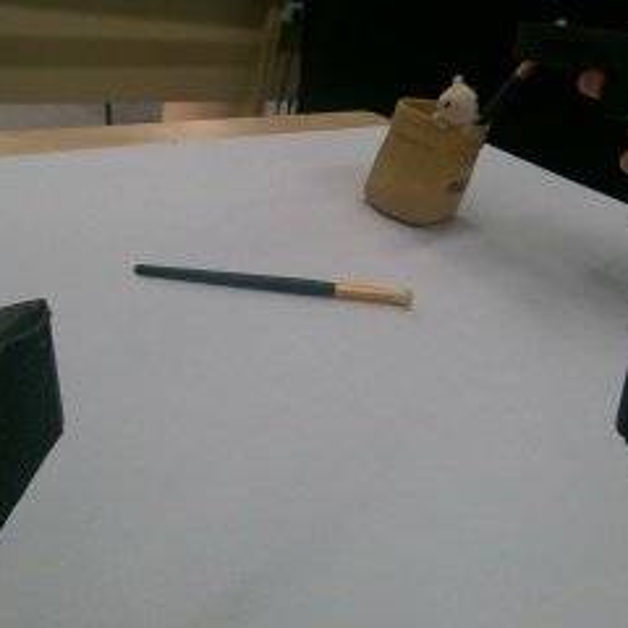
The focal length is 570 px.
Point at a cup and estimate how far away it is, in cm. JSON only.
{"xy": [422, 166], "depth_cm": 40.8}
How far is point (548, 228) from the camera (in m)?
0.485
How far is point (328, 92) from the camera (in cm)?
159.8
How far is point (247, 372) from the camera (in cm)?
25.5
